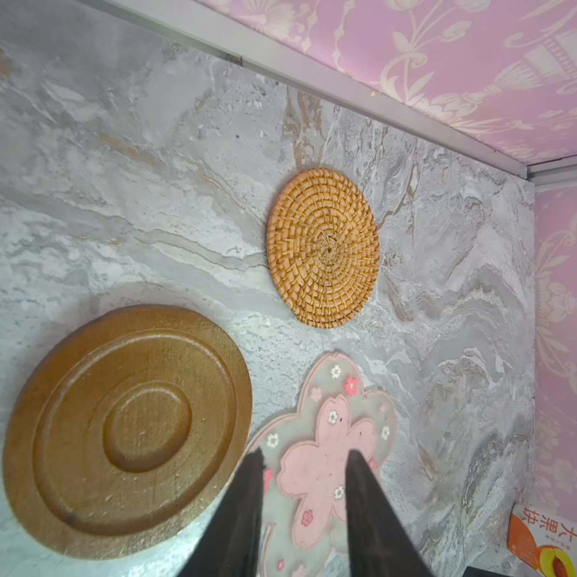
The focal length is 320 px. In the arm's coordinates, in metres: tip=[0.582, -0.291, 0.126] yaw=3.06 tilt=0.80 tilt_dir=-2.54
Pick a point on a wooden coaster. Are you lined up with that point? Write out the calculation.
Wooden coaster: pixel (131, 419)
Spot straight below the gripper: (185, 389)
Gap right in the image ≈ -0.025 m
Gap up in the image ≈ -0.010 m
Image right, in the arm's axes = (cos(yaw), sin(yaw)) = (cos(3.06), sin(3.06)) = (-0.997, 0.082)
Image up, in the arm's axes = (-sin(yaw), cos(yaw)) = (-0.082, -0.997)
Move = gap right * image right + gap up * image up = -0.025 * (-0.997, 0.082) + (-0.010) * (-0.082, -0.997) = (0.026, 0.008) m
Goal = tip + move = (0.582, -0.291) + (0.026, 0.008) = (0.608, -0.283) m
Distance to move = sqrt(0.026^2 + 0.008^2) = 0.027 m
Lined up (within 0.02 m)? 0.027 >= 0.02, so no
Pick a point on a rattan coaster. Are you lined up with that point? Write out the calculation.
Rattan coaster: pixel (323, 237)
Spot straight below the gripper: (185, 389)
Gap right in the image ≈ 0.099 m
Gap up in the image ≈ 0.082 m
Image right, in the arm's axes = (cos(yaw), sin(yaw)) = (cos(3.06), sin(3.06)) = (-0.997, 0.082)
Image up, in the arm's axes = (-sin(yaw), cos(yaw)) = (-0.082, -0.997)
Move = gap right * image right + gap up * image up = 0.099 * (-0.997, 0.082) + 0.082 * (-0.082, -0.997) = (-0.105, -0.074) m
Goal = tip + move = (0.582, -0.291) + (-0.105, -0.074) = (0.477, -0.365) m
Distance to move = sqrt((-0.105)^2 + (-0.074)^2) = 0.128 m
Lined up (within 0.02 m)? 0.128 >= 0.02, so no
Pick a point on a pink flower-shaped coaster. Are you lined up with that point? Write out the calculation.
Pink flower-shaped coaster: pixel (342, 417)
Spot straight below the gripper: (185, 389)
Gap right in the image ≈ 0.122 m
Gap up in the image ≈ -0.045 m
Image right, in the arm's axes = (cos(yaw), sin(yaw)) = (cos(3.06), sin(3.06)) = (-0.997, 0.082)
Image up, in the arm's axes = (-sin(yaw), cos(yaw)) = (-0.082, -0.997)
Move = gap right * image right + gap up * image up = 0.122 * (-0.997, 0.082) + (-0.045) * (-0.082, -0.997) = (-0.118, 0.055) m
Goal = tip + move = (0.582, -0.291) + (-0.118, 0.055) = (0.464, -0.236) m
Distance to move = sqrt((-0.118)^2 + 0.055^2) = 0.130 m
Lined up (within 0.02 m)? 0.130 >= 0.02, so no
